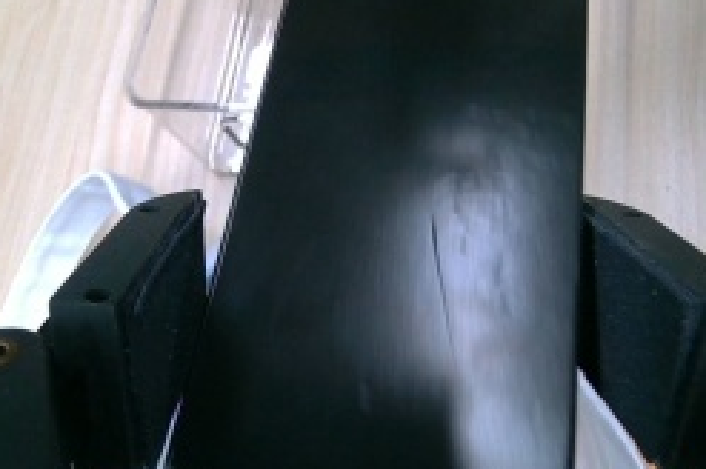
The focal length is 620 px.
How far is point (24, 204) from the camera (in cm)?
31.8
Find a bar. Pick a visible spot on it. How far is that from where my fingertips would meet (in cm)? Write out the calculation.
Where the fingertips would meet: pixel (392, 278), depth ≈ 11.4 cm
Bar: pixel (407, 181), depth ≈ 9.3 cm
Forward = object depth - fingertip depth = 9.3 - 11.4 = -2.1 cm
Right of the fingertips ≈ 0.0 cm
Down from the fingertips ≈ -1.6 cm
Straight-line distance = √(forward² + right² + down²) = √((-2.1)² + 0.0² + (-1.6)²) = 2.6 cm
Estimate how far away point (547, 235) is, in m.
0.090
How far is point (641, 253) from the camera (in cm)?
8.4
